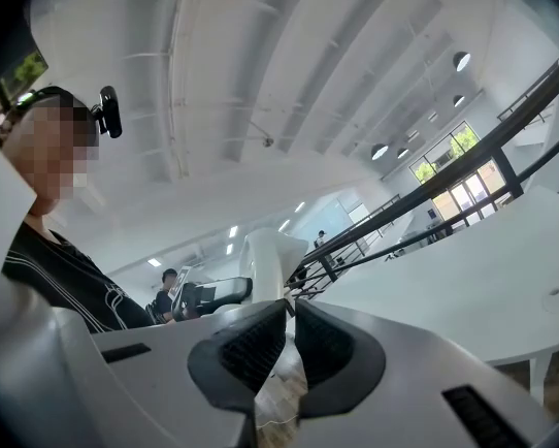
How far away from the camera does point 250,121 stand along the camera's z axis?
3357 mm

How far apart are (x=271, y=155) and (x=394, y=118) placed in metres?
5.96

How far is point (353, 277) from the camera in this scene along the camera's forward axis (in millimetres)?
1217

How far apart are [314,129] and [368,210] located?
456.9 centimetres

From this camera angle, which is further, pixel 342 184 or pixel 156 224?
pixel 342 184

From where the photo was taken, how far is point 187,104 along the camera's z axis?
2.32m

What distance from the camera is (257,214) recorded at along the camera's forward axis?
4.58 m

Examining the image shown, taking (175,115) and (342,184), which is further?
(342,184)

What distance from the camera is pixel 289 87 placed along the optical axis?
323.3 centimetres

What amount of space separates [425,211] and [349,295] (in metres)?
8.32

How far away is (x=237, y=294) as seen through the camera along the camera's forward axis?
176mm

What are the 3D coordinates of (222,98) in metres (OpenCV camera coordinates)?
(-1.233, -2.614, 2.687)

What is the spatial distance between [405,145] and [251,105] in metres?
7.75

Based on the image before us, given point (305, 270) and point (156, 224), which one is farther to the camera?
point (305, 270)

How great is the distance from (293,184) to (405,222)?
5.50 meters

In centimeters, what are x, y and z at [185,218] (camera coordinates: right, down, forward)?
(-236.6, -15.1, 361.9)

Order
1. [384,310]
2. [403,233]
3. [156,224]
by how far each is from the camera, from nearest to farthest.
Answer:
[384,310]
[156,224]
[403,233]

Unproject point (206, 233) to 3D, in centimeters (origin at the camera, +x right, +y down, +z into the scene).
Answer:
(-186.3, 24.3, 381.7)

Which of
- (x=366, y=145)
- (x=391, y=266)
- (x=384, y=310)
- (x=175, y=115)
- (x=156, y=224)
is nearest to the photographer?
(x=384, y=310)

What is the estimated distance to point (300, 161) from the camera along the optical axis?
568.4 cm

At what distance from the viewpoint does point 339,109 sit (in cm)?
451.6

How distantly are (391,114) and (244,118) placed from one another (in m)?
6.27

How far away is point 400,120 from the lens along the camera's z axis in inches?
210.19
